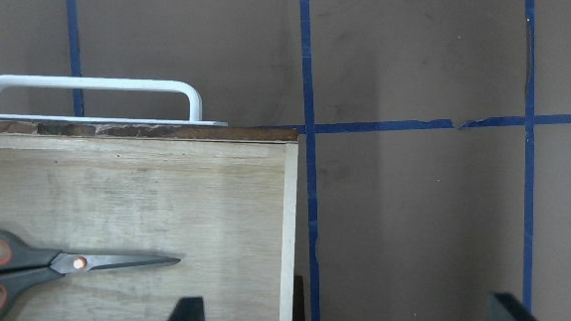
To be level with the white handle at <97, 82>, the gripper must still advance 7.6 inches.
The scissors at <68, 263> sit 11.5 inches from the gripper's fingertips.
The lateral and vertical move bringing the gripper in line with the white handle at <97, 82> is 6.7 inches left and 3.2 inches up.
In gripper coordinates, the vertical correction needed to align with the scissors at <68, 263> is 2.5 inches down.
